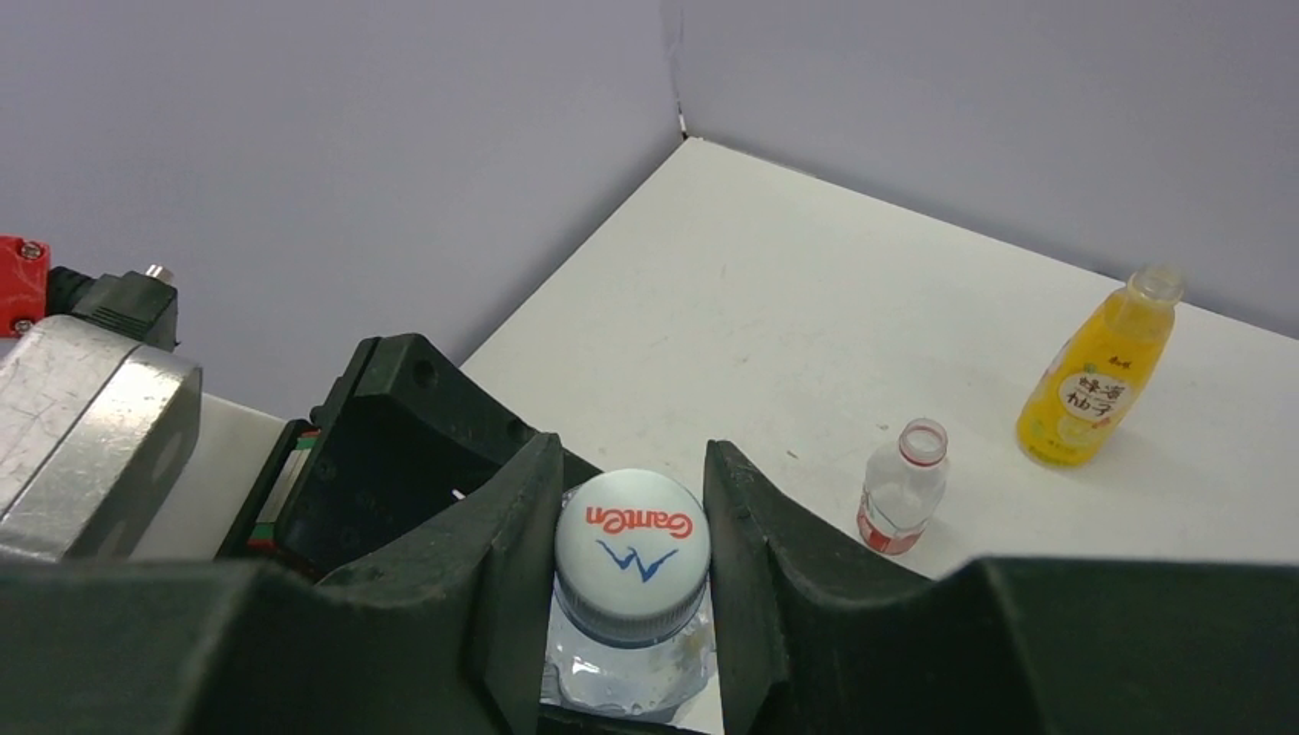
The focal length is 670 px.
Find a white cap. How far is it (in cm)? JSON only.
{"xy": [633, 547], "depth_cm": 12.4}
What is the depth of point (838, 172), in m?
0.839
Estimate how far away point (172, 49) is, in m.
0.470
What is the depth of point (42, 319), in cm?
11.9
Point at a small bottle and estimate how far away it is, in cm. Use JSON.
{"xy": [904, 486], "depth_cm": 48.3}
